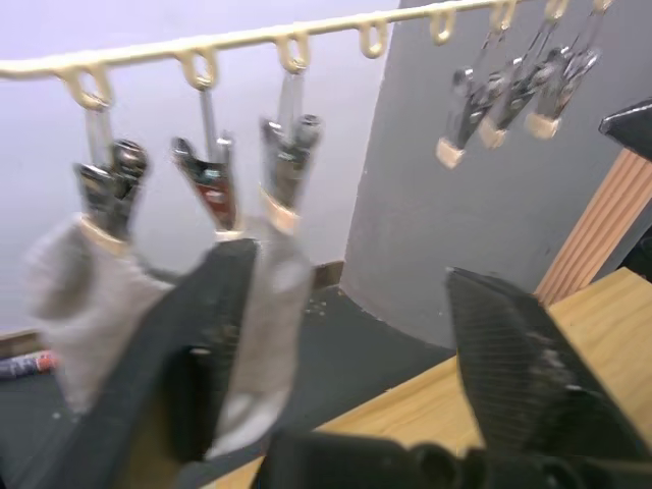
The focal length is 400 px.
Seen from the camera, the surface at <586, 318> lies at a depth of 16.7 inches.
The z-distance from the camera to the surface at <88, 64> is 5.1 inches.
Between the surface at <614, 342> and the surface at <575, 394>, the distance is 16.6 inches.
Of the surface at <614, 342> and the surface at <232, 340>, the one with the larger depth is the surface at <614, 342>.
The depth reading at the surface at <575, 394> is 2.4 inches.
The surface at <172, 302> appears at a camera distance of 2.8 inches.
